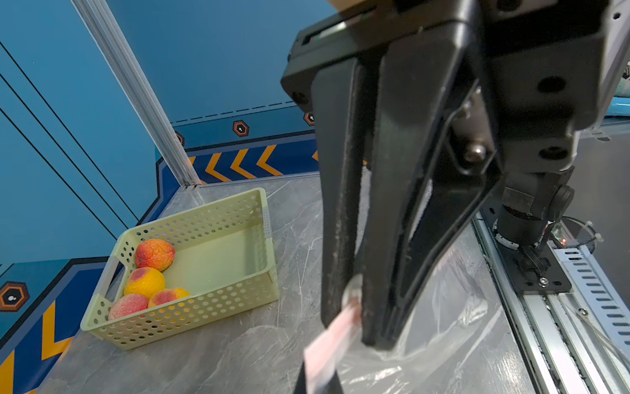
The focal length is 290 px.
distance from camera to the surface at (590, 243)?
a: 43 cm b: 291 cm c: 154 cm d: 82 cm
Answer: a
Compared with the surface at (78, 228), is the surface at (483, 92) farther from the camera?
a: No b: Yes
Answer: a
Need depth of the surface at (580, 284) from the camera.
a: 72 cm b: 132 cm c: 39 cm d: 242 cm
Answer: c
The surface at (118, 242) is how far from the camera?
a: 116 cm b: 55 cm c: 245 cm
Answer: b
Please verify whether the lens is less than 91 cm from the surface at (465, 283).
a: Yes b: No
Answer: a
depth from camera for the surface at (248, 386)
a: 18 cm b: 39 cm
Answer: b
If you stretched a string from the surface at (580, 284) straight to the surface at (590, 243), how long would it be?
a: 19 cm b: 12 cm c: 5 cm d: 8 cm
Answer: d
